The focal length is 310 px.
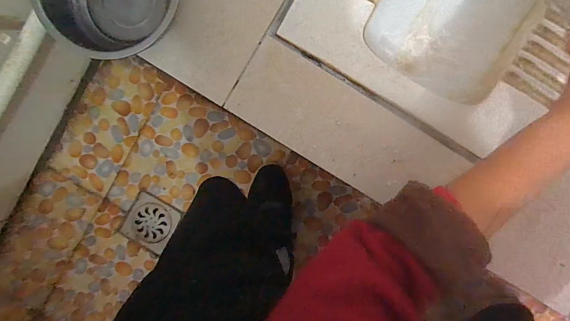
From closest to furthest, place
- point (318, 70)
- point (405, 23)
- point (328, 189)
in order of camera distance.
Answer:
point (318, 70) → point (405, 23) → point (328, 189)

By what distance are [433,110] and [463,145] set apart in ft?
0.210

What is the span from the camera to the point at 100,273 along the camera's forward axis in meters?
0.703

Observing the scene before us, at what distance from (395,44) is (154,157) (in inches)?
20.56

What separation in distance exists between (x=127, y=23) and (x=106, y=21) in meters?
0.027

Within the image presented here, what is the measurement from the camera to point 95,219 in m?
0.701

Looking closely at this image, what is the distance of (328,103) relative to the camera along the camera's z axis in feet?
1.472

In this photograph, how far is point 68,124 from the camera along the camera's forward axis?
0.646m

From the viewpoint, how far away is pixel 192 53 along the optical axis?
1.455 feet

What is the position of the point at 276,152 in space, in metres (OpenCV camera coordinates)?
(-0.018, -0.017, 0.653)

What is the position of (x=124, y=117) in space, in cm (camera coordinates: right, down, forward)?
(-33.8, -9.0, 65.7)

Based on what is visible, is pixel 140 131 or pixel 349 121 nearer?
pixel 349 121

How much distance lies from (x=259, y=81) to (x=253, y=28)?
2.93 inches

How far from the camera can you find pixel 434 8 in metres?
0.502

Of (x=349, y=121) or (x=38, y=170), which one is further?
(x=38, y=170)

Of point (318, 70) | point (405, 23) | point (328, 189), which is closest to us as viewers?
point (318, 70)

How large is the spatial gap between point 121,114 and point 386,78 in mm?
537

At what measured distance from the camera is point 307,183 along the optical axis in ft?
2.141

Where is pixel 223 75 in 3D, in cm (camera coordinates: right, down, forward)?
(-8.9, -12.2, 44.8)

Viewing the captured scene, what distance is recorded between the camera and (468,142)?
432mm

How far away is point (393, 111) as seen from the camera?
1.446 ft

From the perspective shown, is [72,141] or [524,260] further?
[72,141]

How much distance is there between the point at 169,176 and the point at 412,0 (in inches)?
22.39
